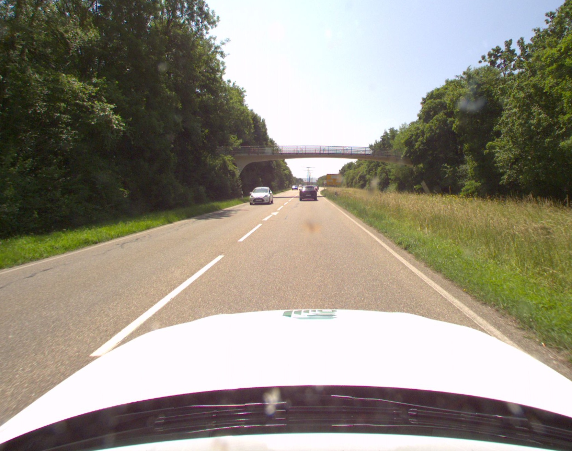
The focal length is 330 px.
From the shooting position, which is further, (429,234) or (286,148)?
(286,148)

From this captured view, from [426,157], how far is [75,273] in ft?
133

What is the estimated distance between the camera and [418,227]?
11307 millimetres

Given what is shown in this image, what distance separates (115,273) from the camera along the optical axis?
6.46 metres

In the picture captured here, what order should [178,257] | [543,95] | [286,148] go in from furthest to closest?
[286,148], [543,95], [178,257]

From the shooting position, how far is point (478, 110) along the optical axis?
3009 centimetres

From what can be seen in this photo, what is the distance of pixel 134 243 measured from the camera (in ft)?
32.3

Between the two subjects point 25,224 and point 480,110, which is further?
point 480,110

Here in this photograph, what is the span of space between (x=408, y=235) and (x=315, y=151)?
3767 centimetres

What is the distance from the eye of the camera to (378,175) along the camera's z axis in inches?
2837

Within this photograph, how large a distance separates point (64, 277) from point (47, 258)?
228cm

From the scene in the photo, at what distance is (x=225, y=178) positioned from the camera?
1504 inches

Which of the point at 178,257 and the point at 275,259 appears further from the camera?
the point at 178,257

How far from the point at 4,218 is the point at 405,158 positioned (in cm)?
4613

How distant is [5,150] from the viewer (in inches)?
509

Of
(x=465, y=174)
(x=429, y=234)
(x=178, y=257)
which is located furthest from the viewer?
(x=465, y=174)

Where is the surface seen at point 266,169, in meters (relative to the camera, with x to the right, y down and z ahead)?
(-4.14, -12.40, 72.77)

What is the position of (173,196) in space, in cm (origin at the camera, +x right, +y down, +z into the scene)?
(-725, -196, 2220)

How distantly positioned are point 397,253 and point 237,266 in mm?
3527

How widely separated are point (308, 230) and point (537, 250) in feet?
21.5

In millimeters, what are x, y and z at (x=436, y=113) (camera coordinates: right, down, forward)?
(16845, -12223, 34851)

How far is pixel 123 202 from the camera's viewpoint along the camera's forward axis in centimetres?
1843

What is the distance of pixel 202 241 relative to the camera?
390 inches
